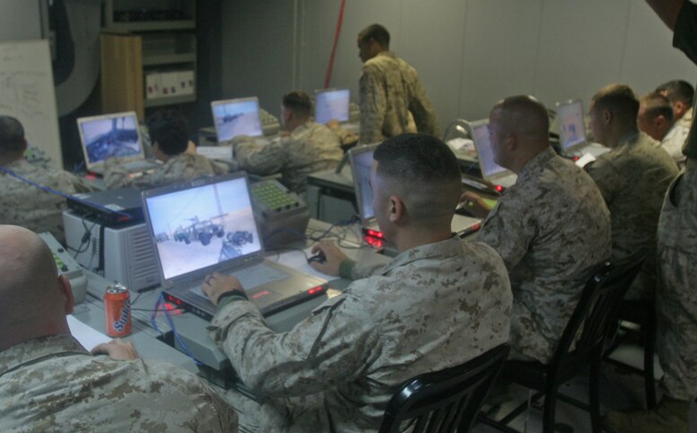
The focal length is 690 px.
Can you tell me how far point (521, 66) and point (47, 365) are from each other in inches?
205

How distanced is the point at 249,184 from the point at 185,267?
51cm

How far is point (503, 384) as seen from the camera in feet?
9.31

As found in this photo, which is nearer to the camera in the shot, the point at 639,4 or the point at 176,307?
the point at 176,307

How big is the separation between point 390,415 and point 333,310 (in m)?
0.25

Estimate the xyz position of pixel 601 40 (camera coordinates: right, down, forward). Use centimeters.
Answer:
(185, -129, 527)

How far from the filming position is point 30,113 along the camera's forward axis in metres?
5.40

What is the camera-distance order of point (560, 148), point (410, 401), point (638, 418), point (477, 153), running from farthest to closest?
point (560, 148)
point (477, 153)
point (638, 418)
point (410, 401)

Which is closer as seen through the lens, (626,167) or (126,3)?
(626,167)

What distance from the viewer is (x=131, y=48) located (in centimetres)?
625

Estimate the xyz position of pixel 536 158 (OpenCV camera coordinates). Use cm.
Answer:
(63, -19, 240)

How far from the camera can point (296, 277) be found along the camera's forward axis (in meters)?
2.30

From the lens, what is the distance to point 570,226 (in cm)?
229

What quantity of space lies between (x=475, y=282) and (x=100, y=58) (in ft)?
19.2

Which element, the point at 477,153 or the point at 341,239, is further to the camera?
the point at 477,153

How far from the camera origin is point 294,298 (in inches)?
84.9

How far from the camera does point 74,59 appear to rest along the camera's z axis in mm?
6322

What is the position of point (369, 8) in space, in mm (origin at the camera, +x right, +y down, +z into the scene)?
(186, -1886, 6370)

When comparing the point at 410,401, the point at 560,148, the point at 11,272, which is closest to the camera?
the point at 11,272

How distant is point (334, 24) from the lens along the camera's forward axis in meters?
6.65

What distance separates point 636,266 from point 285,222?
4.02ft

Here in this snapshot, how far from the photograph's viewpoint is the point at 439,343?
4.80 ft

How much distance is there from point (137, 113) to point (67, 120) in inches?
28.2
